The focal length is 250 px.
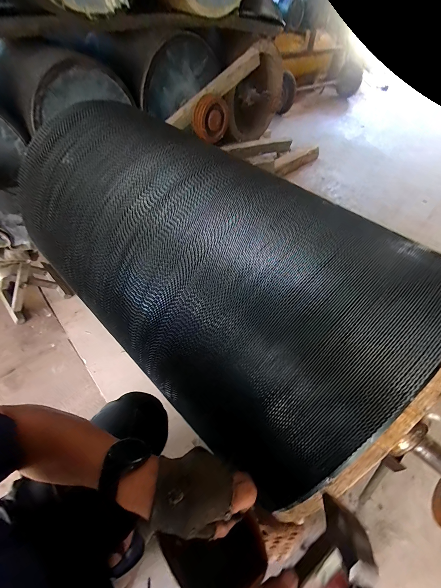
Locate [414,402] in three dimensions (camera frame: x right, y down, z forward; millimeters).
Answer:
(218, 126, 269)

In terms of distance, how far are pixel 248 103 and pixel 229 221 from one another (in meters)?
2.03

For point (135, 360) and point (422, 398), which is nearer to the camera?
point (422, 398)

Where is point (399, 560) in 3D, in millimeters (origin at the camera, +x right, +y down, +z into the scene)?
(502, 755, 610)

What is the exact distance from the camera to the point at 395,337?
19.03 inches

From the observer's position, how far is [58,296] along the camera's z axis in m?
1.17

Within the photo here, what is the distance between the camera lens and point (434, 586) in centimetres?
56.2

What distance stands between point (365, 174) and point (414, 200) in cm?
48.5

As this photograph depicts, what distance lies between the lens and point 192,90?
1792mm

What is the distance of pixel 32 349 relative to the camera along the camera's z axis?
3.223 ft

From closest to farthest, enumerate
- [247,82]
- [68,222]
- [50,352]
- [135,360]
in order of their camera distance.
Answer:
[135,360], [68,222], [50,352], [247,82]

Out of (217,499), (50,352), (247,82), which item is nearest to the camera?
(217,499)

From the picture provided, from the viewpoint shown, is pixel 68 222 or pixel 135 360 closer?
pixel 135 360

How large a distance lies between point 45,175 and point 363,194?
2034 millimetres

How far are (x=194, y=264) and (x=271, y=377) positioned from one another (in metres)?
0.30

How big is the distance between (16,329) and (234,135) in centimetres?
187.5

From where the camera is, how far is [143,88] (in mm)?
1561

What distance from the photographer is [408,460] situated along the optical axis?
0.78 metres

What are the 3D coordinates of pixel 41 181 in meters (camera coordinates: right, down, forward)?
(-0.422, -0.253, 0.626)

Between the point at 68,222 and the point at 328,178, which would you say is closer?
the point at 68,222

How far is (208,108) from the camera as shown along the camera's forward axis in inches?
64.92

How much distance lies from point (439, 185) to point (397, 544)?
2554 mm

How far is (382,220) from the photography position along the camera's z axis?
67.15 inches
